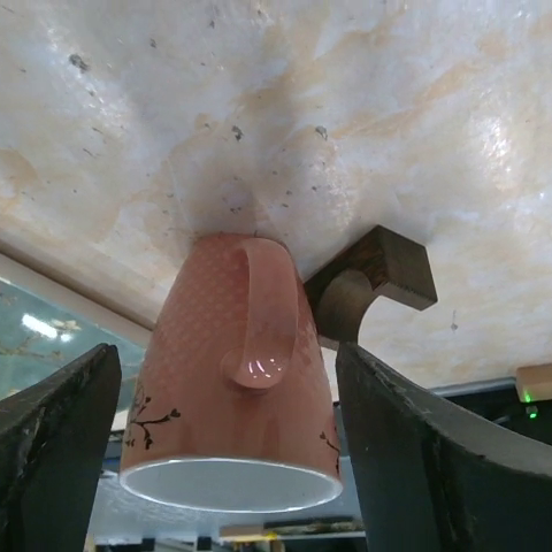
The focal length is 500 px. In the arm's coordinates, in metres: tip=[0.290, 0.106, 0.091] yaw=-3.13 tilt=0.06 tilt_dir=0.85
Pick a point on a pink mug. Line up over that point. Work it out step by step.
Pink mug: pixel (231, 439)
Going straight down, the gripper lands at: (238, 178)
Offset right in the image ≈ 0.003 m
Offset up in the image ≈ -0.021 m
Image right, in the arm's axes = (cos(yaw), sin(yaw)) = (cos(-3.13), sin(-3.13)) = (-1.000, -0.012)
Image up, in the arm's axes = (-sin(yaw), cos(yaw)) = (0.012, -1.000)
Move = offset right × image right + offset up × image up = 0.003 × (-1.000, -0.012) + (-0.021) × (0.012, -1.000) = (-0.003, 0.021) m
Target = tip + move = (0.290, 0.106) + (-0.003, 0.021) = (0.287, 0.127) m
Length of the move = √((-0.003)² + 0.021²) = 0.021 m
Lined up to begin with (within 0.02 m)? 0.021 ≥ 0.02, so no
